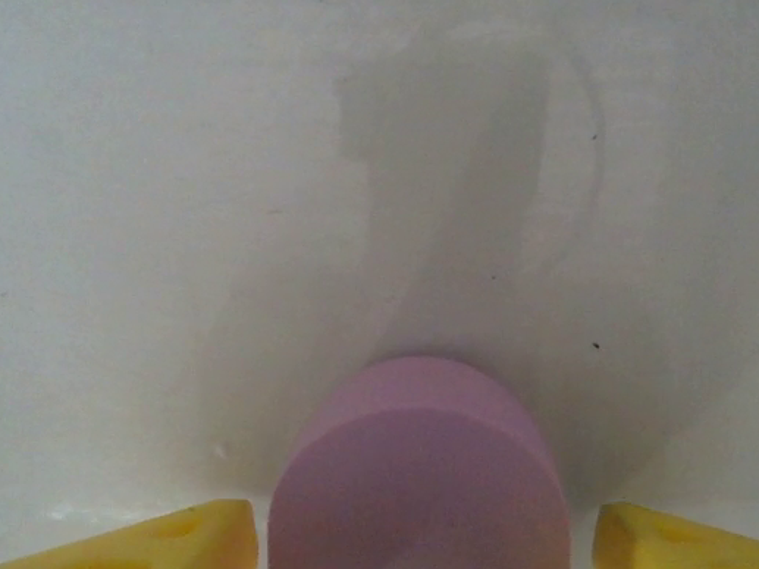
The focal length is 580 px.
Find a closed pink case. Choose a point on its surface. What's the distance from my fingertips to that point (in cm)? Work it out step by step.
Where the fingertips would meet: pixel (425, 528), depth ≈ 9.4 cm
Closed pink case: pixel (420, 528), depth ≈ 7.5 cm
Ahead = object depth - fingertip depth = 7.5 - 9.4 = -1.9 cm
Right of the fingertips ≈ -0.1 cm
Down from the fingertips ≈ -0.7 cm
Distance = √(ahead² + right² + down²) = √((-1.9)² + (-0.1)² + (-0.7)²) = 2.0 cm
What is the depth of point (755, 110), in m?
0.080
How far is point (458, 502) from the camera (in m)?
0.075
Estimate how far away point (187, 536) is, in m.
0.077
